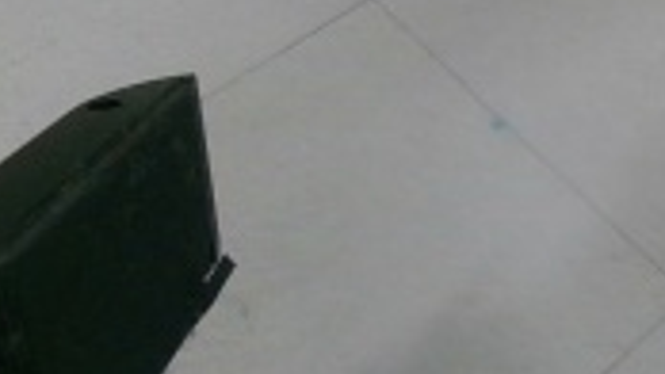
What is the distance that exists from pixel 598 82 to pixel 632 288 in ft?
0.151

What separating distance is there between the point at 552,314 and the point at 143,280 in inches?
3.12

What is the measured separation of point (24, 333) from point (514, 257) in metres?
0.094

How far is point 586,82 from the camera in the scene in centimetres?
16.4

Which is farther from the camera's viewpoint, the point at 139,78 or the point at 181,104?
the point at 139,78

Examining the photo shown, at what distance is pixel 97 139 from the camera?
3.34 inches

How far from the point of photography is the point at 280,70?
0.174 meters

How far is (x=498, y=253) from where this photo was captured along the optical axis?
148mm

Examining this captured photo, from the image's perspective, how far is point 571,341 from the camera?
137 millimetres

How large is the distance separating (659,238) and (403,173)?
0.050 meters

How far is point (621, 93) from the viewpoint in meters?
0.162

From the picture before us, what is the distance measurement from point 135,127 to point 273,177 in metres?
0.076

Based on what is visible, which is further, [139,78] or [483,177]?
[139,78]

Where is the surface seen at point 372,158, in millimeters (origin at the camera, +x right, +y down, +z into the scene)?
(8, -5, 161)

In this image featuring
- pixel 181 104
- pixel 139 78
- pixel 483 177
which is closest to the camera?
pixel 181 104

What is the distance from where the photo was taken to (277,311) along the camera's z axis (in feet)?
0.485

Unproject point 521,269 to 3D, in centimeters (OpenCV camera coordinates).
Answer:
(3.4, 1.5, 14.6)

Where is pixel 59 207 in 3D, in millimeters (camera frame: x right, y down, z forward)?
(-22, 2, 75)

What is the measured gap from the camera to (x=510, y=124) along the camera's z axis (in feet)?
0.529

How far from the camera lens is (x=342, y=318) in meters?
0.145

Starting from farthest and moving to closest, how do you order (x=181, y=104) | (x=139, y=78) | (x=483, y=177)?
(x=139, y=78)
(x=483, y=177)
(x=181, y=104)
